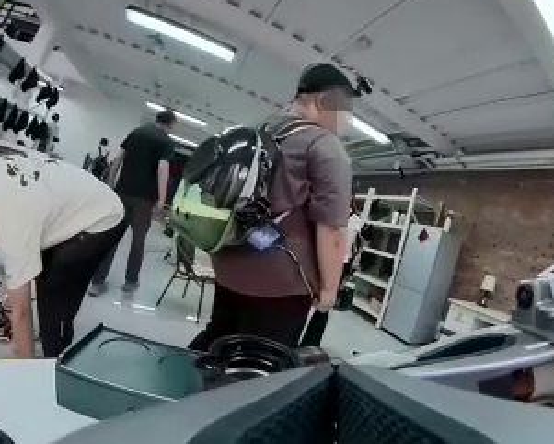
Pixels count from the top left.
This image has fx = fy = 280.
<question>Compute the depth of the green box at pixel 127,373 in camera coordinates. Give it in m. Reply in plain English.</question>
<answer>Close to 0.37 metres.</answer>
<question>Work out how far the black cup at pixel 249,356 is from the camera's viewpoint. Give it in m. Reply in plain English.</question>
<answer>Roughly 0.27 metres from the viewpoint.</answer>
<question>Not the pixel distance, the real one: how far is the green box at pixel 127,373 from the black cup at pixel 249,356? Give it in m. Reply in plain English.</question>
<answer>Close to 0.23 metres.</answer>
<question>How far back from the lens is the surface at 299,41? Give it in m. Reply in plain English.</question>
<answer>I'd estimate 2.58 metres.</answer>
<question>What is the depth separation between the surface at 146,304 and the surface at 468,275, the farther of the two? Give it in m. Reply in plain English.</question>
<answer>Looks like 0.44 metres.</answer>
<question>Estimate the distance between the camera and the surface at 532,183. Give it in m. Reply in plain English.</question>
<answer>Maybe 2.39 metres.</answer>
<question>Estimate how far from the lens the surface at 413,61 is. Give it in m. Reply in plain English.</question>
<answer>About 2.23 metres from the camera.</answer>
<question>Find the distance between the surface at 369,312 and the surface at 155,384. Give it in m. Reply in plain English.</question>
<answer>Roughly 3.73 metres in a straight line.</answer>
